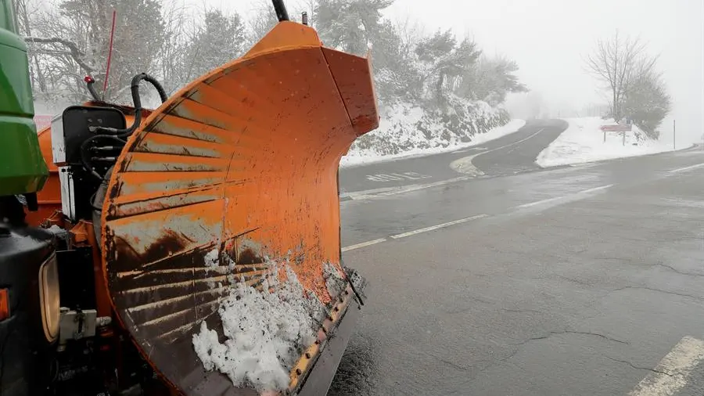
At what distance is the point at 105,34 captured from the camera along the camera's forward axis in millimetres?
12375

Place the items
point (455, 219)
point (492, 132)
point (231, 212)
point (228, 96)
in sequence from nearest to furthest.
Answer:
point (228, 96) < point (231, 212) < point (455, 219) < point (492, 132)

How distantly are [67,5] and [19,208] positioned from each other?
16470 mm

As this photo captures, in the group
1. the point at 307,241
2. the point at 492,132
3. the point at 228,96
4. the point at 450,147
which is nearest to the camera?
the point at 228,96

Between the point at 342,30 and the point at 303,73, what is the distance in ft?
85.4

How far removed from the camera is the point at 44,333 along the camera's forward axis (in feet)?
4.70

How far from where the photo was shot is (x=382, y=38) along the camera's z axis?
28750mm

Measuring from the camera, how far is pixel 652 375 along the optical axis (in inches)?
108

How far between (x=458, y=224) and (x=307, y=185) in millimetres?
5452

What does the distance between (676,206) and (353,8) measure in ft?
71.4

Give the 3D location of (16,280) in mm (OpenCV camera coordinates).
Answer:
(-1007, 248, 1309)

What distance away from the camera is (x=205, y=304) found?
165 cm

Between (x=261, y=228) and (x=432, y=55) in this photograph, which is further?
(x=432, y=55)

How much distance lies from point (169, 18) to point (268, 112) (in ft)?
65.7

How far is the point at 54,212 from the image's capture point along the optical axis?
2.51 meters

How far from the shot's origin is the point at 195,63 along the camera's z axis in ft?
74.8

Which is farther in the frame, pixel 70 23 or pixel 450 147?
pixel 450 147

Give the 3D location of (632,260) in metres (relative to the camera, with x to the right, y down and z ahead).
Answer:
(3.44, 0.76, 5.34)

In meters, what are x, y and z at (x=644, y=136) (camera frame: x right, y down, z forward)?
(22.90, -4.81, 34.12)

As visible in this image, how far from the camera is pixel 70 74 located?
1480 cm

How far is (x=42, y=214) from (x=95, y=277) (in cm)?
112

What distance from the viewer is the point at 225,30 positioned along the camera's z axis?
933 inches

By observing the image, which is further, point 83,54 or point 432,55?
point 432,55
